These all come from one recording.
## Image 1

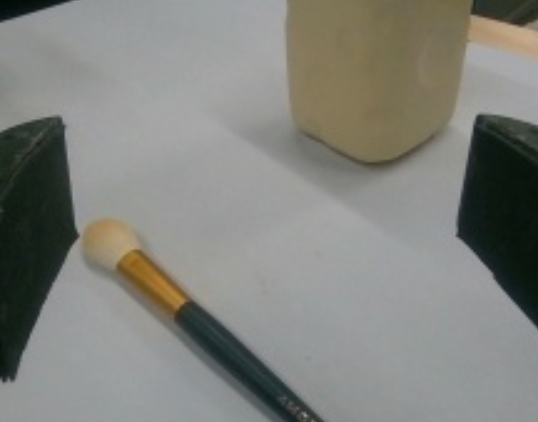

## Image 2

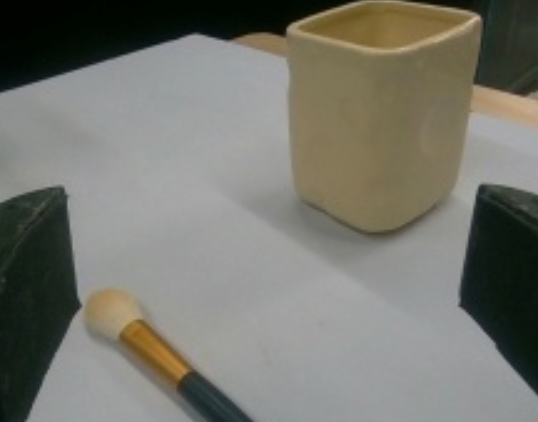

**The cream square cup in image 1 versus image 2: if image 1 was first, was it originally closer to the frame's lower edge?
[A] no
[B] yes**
[A] no

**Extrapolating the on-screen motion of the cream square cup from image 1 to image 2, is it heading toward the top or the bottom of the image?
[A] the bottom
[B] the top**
[A] the bottom

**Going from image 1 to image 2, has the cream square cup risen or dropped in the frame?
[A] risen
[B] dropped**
[B] dropped

